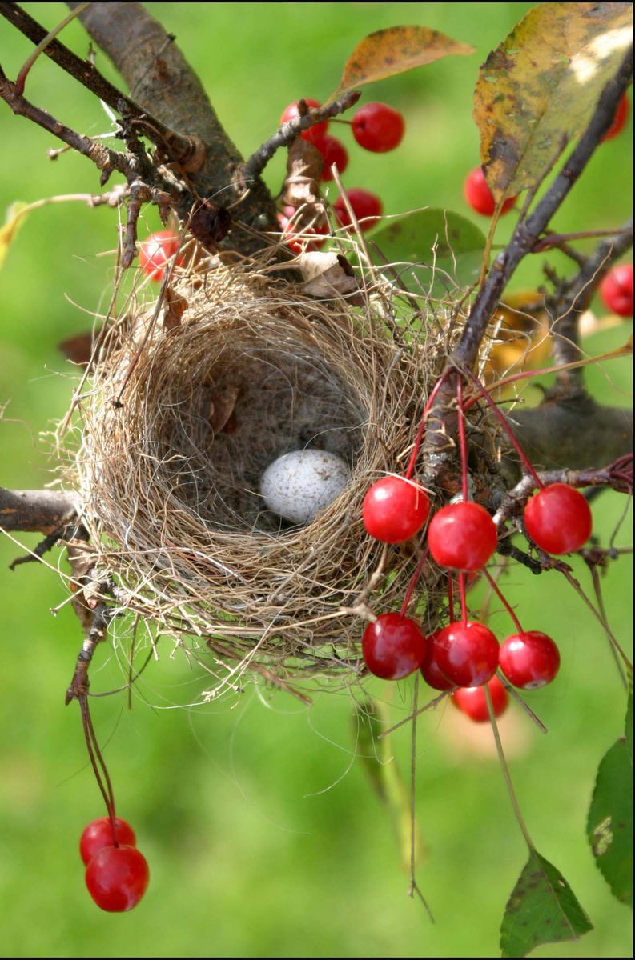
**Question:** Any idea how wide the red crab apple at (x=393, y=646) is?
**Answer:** ~1.3 centimetres.

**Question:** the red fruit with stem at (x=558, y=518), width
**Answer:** ~1.3 centimetres.

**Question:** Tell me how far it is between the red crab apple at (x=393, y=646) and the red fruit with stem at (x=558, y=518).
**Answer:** ~4.3 centimetres.

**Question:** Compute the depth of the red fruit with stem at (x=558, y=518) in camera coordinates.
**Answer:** ~23.9 centimetres.

